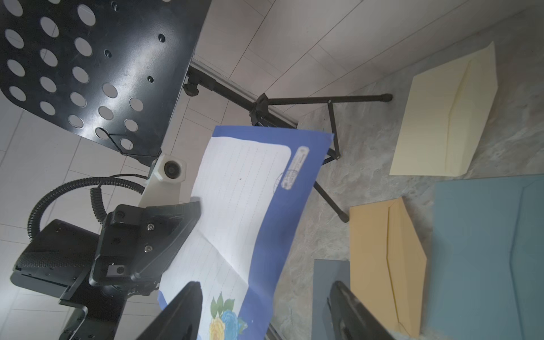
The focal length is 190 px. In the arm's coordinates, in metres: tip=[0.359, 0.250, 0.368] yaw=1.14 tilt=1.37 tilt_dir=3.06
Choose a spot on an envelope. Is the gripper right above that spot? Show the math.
Envelope: at (388, 261)
Where the gripper would land: (509, 330)
Offset right in the picture ≈ -0.106 m
Offset up in the picture ≈ 0.106 m
Picture right, in the arm's axes = (cos(yaw), sin(yaw)) = (cos(1.14), sin(1.14)) = (0.418, 0.909)
Picture up, in the arm's axes = (-sin(yaw), cos(yaw)) = (-0.909, 0.418)
Move = offset right × picture right + offset up × picture up = -0.106 × (0.418, 0.909) + 0.106 × (-0.909, 0.418) = (-0.141, -0.052) m
Goal = tip + move = (0.359, 0.250) + (-0.141, -0.052) = (0.218, 0.198) m
Distance to move = √((-0.141)² + (-0.052)²) = 0.150 m
Lined up (within 0.02 m)? 0.150 ≥ 0.02, so no
